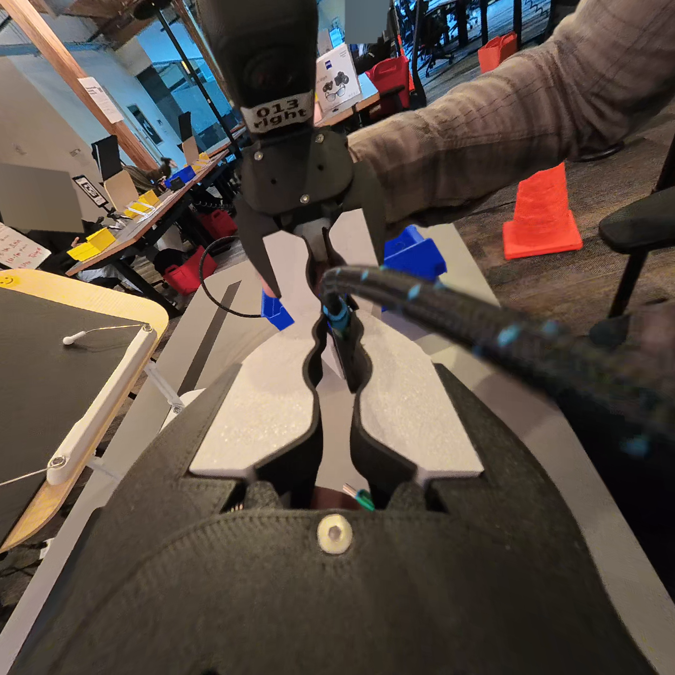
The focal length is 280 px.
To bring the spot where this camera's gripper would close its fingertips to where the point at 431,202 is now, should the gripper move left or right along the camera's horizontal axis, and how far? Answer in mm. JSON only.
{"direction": "right", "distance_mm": 95}

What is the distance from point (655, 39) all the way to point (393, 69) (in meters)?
2.237

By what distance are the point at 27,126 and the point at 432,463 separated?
26.542ft

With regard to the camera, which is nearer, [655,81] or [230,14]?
[230,14]

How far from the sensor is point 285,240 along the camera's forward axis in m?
0.177

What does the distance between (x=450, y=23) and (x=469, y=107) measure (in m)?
6.352

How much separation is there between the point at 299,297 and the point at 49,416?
344 mm

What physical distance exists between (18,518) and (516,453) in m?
0.410

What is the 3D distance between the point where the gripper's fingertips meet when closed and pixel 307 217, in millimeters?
84

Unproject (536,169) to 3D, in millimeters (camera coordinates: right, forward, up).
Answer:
(209, 298, 177)

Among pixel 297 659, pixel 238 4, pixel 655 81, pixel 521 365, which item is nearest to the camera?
pixel 297 659

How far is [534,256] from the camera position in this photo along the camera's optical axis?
135.6 centimetres

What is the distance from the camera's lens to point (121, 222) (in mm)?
2522

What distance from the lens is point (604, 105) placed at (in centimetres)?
25.3

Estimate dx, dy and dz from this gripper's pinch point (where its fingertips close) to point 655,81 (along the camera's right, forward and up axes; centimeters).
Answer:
(25.9, 8.8, 19.9)

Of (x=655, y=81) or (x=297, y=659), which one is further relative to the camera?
(x=655, y=81)

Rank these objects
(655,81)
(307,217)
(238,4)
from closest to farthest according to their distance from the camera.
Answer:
1. (238,4)
2. (307,217)
3. (655,81)

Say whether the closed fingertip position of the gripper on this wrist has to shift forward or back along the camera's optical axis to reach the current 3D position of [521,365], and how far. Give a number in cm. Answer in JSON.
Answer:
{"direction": "back", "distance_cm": 8.4}

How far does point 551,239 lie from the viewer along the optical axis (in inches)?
51.31

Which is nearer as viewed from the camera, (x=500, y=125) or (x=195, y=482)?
(x=195, y=482)

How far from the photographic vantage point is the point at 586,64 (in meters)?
0.242

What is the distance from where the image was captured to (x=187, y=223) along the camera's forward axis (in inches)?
121.15

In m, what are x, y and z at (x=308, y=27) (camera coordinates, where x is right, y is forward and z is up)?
(-0.011, 0.108, 0.118)

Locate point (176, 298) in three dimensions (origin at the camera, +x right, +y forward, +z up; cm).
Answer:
(-166.5, 292.4, 40.5)

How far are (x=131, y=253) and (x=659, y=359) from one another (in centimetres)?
280.5

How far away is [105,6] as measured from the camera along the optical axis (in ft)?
15.484

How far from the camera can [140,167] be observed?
379.2 centimetres
